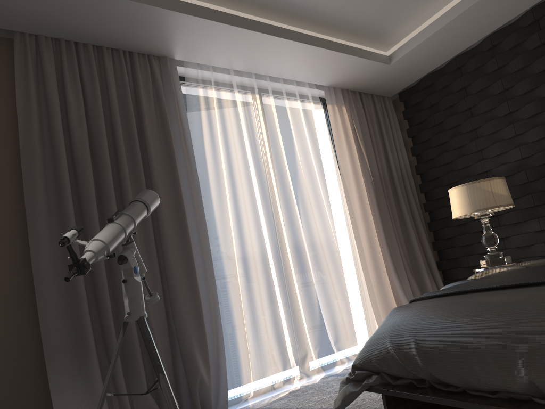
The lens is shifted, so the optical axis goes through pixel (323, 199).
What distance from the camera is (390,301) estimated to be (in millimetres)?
4170

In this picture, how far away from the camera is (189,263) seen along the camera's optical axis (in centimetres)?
298

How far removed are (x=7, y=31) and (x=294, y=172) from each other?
7.08 feet

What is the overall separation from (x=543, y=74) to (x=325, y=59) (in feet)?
5.64

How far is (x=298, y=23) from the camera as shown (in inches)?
141

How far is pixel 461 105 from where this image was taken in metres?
4.29

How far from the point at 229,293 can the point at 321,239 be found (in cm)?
102

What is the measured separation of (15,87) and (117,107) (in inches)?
22.0

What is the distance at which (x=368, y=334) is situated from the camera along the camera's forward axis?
4079 mm

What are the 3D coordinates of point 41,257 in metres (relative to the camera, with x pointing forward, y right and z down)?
(2.54, -1.53, 0.31)

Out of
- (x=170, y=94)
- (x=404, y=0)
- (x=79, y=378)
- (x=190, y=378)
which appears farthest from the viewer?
(x=404, y=0)

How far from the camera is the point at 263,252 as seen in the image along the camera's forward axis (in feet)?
11.5

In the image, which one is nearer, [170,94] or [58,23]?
[58,23]

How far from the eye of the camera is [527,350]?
144 centimetres

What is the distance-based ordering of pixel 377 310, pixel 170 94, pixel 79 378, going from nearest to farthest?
pixel 79 378 < pixel 170 94 < pixel 377 310

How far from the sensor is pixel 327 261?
156 inches

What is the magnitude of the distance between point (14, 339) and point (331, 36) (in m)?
3.04

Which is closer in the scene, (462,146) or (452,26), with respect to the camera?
(452,26)

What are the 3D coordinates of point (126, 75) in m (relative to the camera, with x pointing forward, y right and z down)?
(3.10, -1.31, -0.82)

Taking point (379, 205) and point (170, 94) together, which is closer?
point (170, 94)

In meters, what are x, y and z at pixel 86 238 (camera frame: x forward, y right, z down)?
(2.71, -1.37, 0.23)

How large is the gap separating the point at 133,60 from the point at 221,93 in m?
0.68

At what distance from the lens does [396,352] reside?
6.34ft
